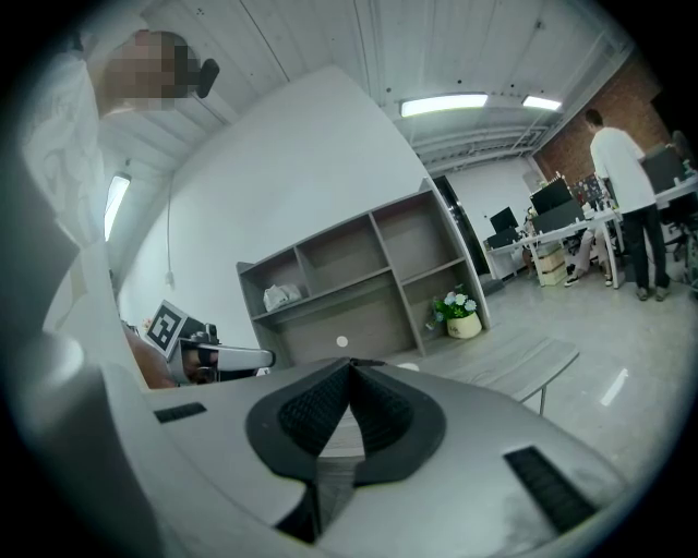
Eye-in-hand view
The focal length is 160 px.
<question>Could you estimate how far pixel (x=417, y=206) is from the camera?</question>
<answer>about 25.2 in</answer>
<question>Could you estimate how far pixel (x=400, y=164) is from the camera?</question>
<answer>about 27.1 in</answer>
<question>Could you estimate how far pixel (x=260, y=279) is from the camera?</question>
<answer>about 30.3 in</answer>
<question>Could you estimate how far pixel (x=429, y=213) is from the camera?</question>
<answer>about 25.2 in</answer>
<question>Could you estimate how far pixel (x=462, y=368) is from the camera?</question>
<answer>about 14.6 in</answer>
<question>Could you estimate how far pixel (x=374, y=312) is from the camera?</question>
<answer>about 27.0 in</answer>
